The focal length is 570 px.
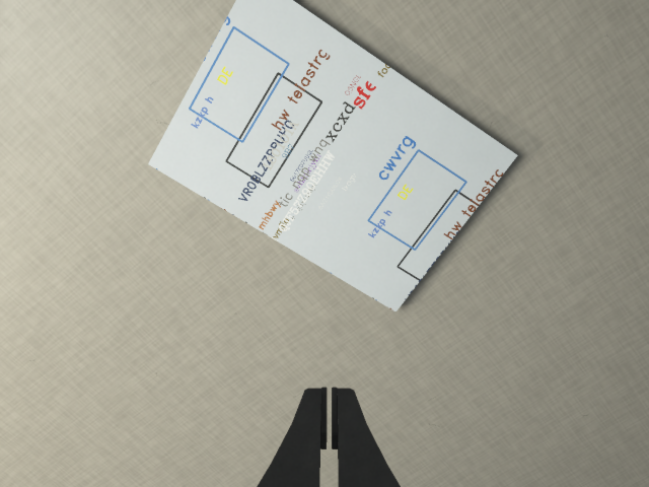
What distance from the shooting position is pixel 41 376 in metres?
0.472

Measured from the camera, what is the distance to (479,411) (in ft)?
1.565

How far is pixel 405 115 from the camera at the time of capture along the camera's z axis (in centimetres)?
38.1

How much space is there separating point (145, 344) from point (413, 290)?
22.0cm

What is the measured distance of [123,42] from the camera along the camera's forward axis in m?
0.376

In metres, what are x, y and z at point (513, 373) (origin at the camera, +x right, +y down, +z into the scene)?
(0.155, 0.107, 0.463)

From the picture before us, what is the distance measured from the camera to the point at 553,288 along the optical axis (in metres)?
0.435

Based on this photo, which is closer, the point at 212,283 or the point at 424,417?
the point at 212,283

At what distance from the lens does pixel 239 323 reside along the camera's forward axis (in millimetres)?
451

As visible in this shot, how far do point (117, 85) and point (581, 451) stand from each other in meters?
0.476

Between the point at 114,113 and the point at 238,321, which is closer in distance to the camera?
the point at 114,113

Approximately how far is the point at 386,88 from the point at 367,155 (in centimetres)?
4.6

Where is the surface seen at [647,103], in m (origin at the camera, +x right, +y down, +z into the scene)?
(0.219, -0.095, 0.385)

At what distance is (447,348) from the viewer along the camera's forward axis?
1.495 feet

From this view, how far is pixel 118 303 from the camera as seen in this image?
0.447 meters

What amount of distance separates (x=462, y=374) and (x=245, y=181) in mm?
236

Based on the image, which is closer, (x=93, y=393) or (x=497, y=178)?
(x=497, y=178)
